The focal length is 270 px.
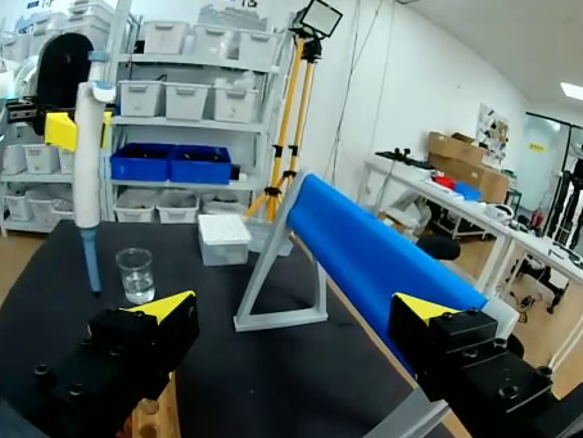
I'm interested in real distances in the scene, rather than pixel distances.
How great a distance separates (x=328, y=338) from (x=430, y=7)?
3281 mm

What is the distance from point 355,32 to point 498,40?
1.936 m

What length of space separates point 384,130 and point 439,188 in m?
1.224

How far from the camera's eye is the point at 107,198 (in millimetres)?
1603

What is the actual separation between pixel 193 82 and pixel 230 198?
3.405 ft

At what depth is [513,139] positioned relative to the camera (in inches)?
145.12

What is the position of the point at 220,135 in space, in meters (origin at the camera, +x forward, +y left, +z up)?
(2.208, 0.619, 0.715)

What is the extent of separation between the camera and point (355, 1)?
2004 millimetres

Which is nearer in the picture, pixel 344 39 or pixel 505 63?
pixel 344 39

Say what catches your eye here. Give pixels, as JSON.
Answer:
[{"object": "beaker", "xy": [134, 274]}]

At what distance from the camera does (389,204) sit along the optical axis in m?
3.117

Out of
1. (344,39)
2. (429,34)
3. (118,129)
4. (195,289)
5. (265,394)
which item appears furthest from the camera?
(429,34)

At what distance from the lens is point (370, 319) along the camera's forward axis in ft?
0.629

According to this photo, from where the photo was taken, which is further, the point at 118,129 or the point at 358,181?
the point at 358,181

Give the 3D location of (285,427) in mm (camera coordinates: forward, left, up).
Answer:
(267, 8, -263)

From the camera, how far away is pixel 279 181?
205.8 cm

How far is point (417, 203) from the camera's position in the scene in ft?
9.562

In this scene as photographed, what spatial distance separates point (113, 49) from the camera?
1200 millimetres
